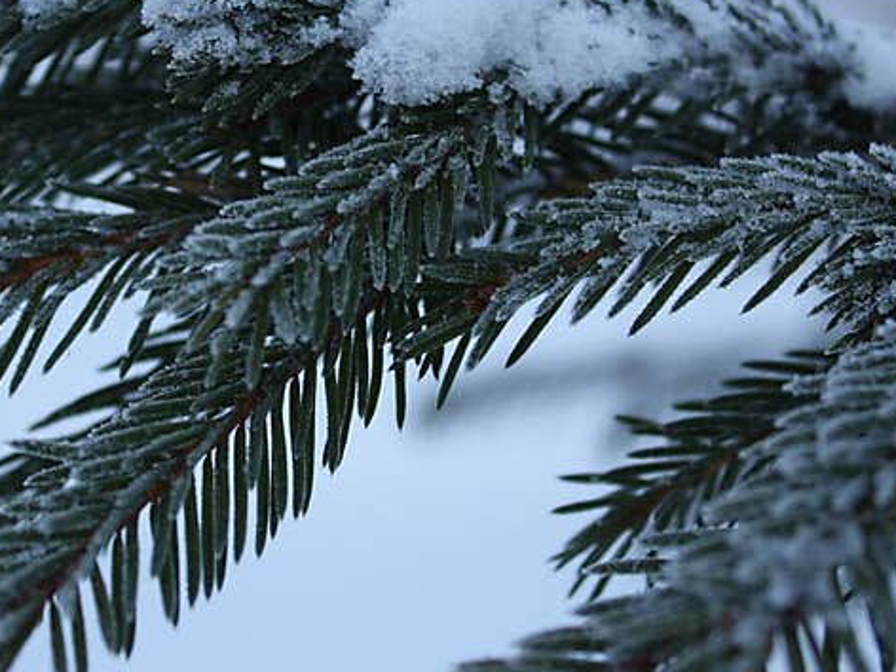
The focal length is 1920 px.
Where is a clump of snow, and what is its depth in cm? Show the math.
Location: (496, 25)
Opposite edges: (340, 18), (682, 37)
Apparent size = √((682 - 340)² + (37 - 18)²) = 343 px
True size ≈ 5.2 cm
Distance from the camera = focal length · true size / apparent size = 1920 · 5.2 / 343 = 29.1 cm
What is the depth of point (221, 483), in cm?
27.6
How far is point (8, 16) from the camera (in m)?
0.293
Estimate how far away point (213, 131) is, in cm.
31.1
